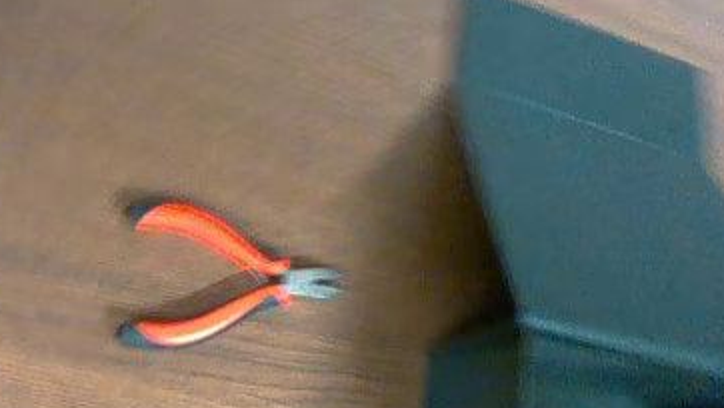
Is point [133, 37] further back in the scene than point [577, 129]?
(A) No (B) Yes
A

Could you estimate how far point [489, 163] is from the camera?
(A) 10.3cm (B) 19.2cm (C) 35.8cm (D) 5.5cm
C

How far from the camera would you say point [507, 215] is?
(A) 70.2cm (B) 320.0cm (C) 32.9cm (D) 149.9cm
C

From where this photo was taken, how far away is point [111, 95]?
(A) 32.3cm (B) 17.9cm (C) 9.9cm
A

